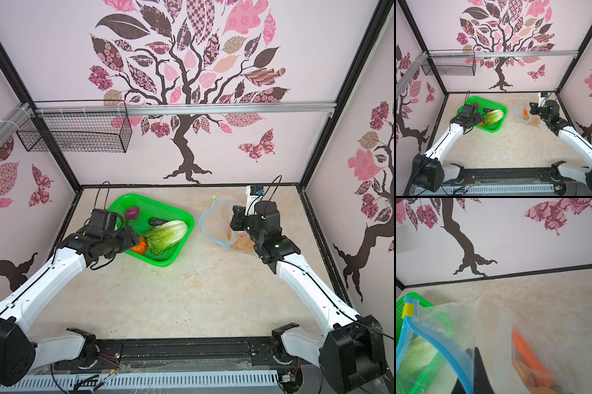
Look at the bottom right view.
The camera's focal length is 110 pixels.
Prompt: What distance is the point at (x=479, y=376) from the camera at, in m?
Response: Approx. 0.065 m

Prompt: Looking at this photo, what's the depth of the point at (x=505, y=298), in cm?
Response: Approx. 44.9 cm

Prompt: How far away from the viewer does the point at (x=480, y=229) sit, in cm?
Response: Approx. 41.8 cm

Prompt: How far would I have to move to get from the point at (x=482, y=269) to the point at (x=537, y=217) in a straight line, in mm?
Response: Approx. 285 mm

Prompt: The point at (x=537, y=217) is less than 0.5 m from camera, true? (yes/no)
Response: Yes

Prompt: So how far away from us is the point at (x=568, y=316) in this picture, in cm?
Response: Approx. 36.8 cm

